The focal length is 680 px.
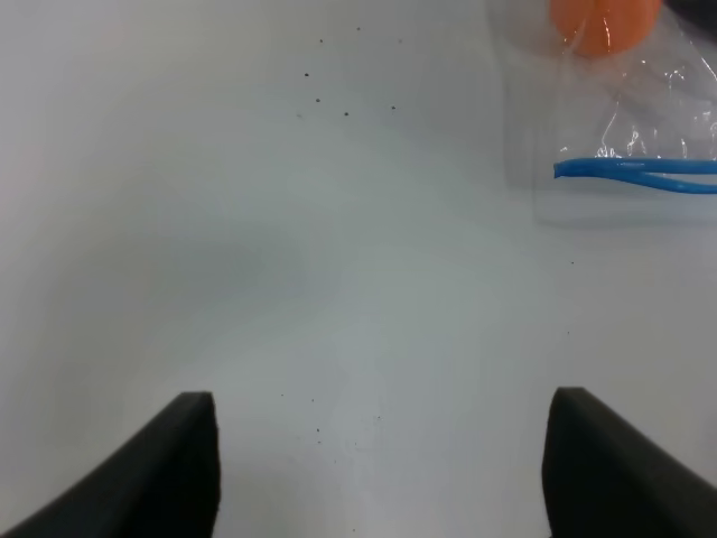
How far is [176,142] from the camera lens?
1.437 feet

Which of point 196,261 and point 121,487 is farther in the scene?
point 196,261

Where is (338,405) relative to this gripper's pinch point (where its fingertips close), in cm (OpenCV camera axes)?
(-1.8, 4.5, 26.4)

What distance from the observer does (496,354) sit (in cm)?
40.4

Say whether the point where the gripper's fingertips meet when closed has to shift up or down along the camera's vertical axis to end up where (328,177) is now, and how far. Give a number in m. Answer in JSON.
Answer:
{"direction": "up", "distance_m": 0.092}

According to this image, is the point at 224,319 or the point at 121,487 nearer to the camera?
the point at 121,487

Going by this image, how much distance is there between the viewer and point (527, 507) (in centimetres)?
37.3

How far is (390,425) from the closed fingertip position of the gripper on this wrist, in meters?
0.268

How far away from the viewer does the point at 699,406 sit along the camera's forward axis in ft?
1.317

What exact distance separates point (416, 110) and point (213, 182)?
143 mm

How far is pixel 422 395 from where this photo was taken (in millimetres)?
393

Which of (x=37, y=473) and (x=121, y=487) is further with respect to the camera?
(x=37, y=473)

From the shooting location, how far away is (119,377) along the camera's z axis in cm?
38.5

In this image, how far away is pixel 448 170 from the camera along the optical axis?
0.444m

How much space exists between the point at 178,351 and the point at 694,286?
1.039ft

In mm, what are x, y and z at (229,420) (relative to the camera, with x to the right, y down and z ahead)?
(-76, 83, 382)

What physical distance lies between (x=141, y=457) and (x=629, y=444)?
70 millimetres

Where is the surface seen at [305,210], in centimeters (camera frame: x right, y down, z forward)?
(-3.7, -4.0, 42.8)

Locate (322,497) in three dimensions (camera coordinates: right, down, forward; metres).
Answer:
(-0.023, 0.121, 0.371)

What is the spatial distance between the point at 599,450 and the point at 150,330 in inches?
13.24

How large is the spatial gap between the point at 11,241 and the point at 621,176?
15.11 inches

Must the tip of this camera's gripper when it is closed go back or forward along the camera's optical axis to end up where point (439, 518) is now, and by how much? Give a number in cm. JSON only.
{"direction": "forward", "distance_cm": 24.5}

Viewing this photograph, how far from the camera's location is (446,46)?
477mm

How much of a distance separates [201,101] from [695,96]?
0.337 metres

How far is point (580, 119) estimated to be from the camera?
1.523 ft
